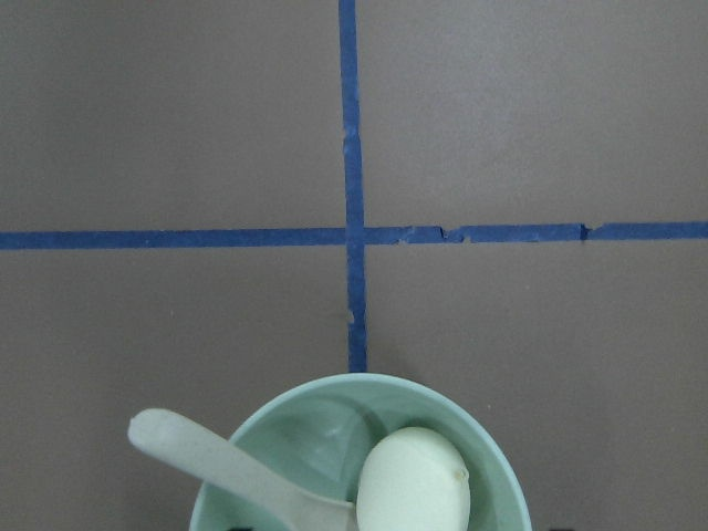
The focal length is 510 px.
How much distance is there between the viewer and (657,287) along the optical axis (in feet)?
0.905

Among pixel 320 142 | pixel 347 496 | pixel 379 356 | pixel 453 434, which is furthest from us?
pixel 320 142

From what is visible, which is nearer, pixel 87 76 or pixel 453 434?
pixel 453 434

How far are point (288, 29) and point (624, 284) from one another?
23.9cm

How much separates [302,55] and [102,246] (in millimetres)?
155

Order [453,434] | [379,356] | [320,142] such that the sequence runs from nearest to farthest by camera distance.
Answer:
[453,434]
[379,356]
[320,142]

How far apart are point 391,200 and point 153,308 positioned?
140 mm

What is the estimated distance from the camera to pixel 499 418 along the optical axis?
0.263 metres

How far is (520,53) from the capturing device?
300 millimetres

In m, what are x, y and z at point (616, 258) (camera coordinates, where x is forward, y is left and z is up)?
(0.279, -0.142, 0.003)

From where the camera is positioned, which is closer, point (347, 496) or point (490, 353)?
point (347, 496)

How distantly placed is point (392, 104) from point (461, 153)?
0.160ft

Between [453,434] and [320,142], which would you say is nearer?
[453,434]

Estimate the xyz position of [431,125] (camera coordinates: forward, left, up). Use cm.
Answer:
(29.1, -4.3, 7.9)

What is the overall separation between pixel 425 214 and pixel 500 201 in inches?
1.67

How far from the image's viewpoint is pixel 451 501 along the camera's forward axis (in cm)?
21.4

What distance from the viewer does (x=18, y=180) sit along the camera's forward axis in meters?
0.283

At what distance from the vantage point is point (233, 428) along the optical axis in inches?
10.28

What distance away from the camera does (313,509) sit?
226mm

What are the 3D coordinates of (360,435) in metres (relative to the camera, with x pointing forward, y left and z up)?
(0.245, -0.002, -0.082)

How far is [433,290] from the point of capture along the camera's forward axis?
10.79 inches

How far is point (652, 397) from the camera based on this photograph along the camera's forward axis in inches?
10.45

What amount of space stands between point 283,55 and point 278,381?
7.27 inches
